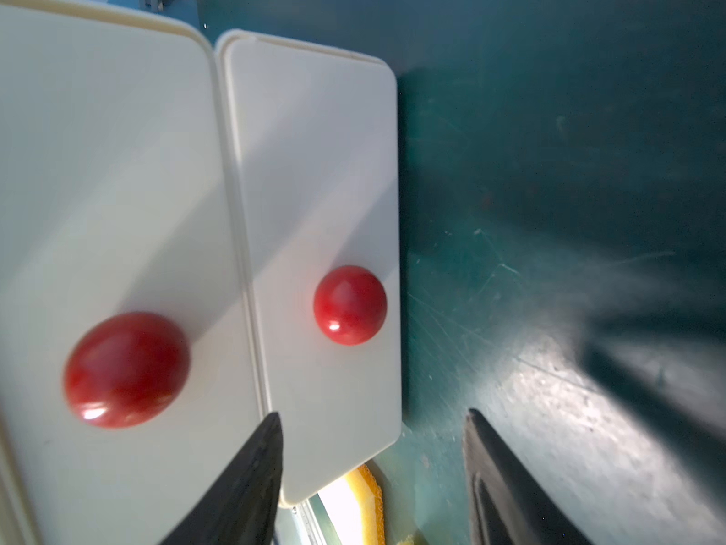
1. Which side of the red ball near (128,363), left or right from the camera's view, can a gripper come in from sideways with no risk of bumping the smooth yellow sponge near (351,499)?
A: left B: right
A
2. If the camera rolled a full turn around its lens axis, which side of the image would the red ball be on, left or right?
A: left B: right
A
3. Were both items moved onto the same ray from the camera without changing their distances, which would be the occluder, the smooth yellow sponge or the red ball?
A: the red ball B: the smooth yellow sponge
A
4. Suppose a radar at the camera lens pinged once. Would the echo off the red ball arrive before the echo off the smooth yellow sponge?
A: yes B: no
A
